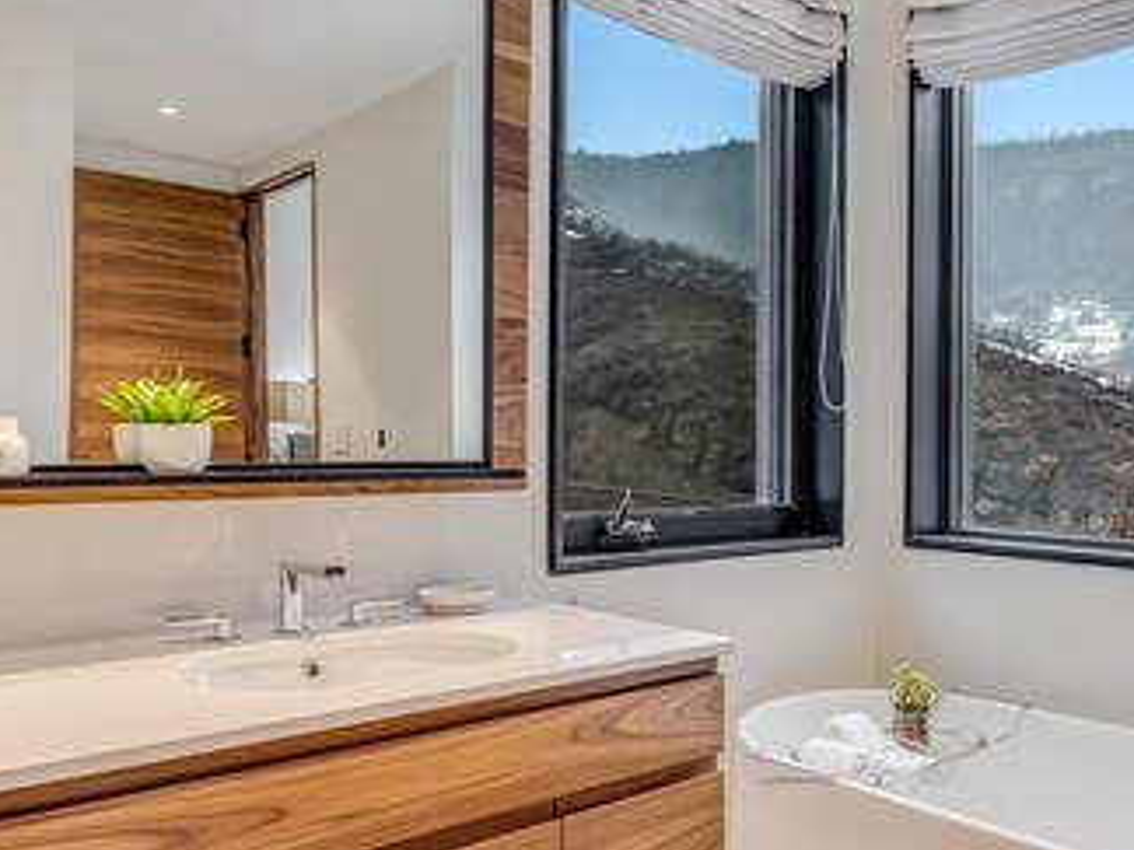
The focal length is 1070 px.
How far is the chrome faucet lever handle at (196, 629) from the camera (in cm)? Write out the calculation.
Edges: (162, 626), (236, 628)
True size ≈ 11.1 cm
Size in the image = √((236 - 162)² + (628 - 626)²) = 74 px
Depth = focal length · true size / size in the image = 1070 · 11.1 / 74 = 160.5 cm
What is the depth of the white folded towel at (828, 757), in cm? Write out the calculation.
Edges: (800, 749), (865, 768)
True size ≈ 13.6 cm
Size in the image = √((865 - 800)² + (768 - 749)²) = 68 px
Depth = focal length · true size / size in the image = 1070 · 13.6 / 68 = 214.0 cm
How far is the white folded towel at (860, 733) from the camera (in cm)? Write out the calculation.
Edges: (827, 720), (894, 747)
True size ≈ 15.8 cm
Size in the image = √((894 - 827)² + (747 - 720)²) = 72 px
Depth = focal length · true size / size in the image = 1070 · 15.8 / 72 = 234.8 cm
